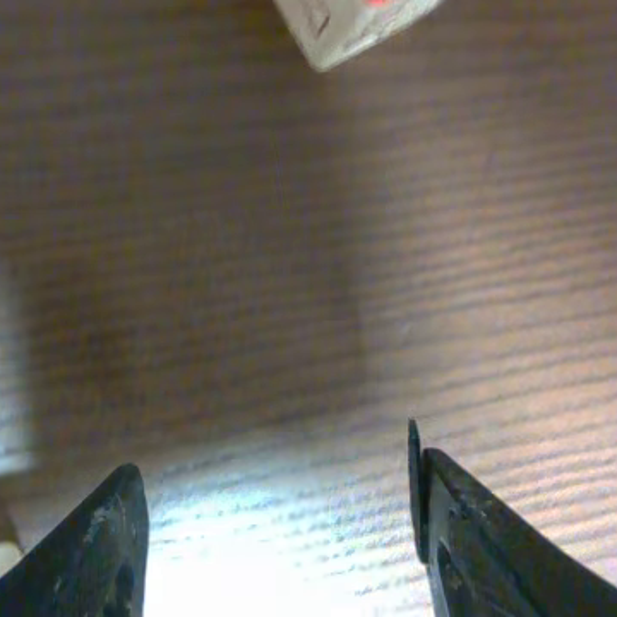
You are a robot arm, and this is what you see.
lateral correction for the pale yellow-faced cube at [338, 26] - Right.
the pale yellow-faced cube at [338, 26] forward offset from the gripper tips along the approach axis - 3.6cm.
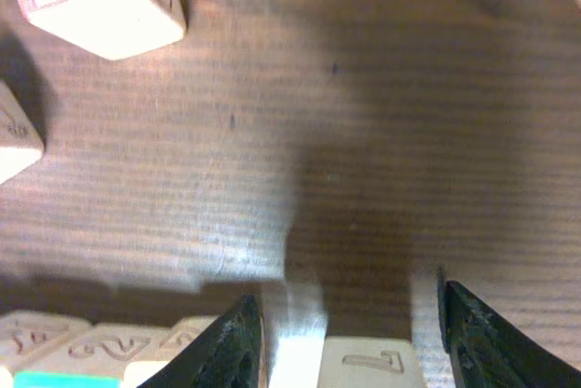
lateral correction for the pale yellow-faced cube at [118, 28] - Left.
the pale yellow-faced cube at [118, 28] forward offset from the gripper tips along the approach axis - 3.8cm.
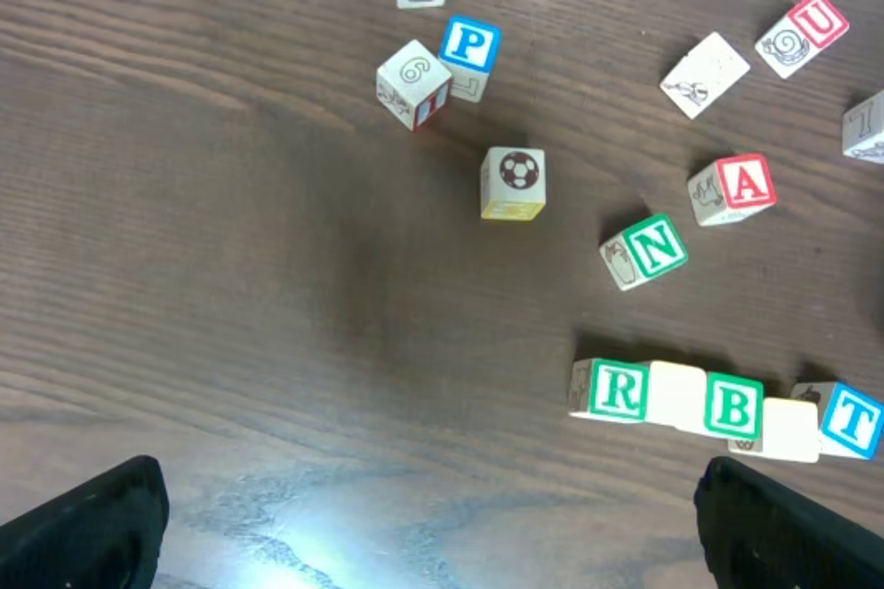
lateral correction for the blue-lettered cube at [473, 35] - Right.
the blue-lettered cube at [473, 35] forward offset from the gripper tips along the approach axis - 26.0cm.
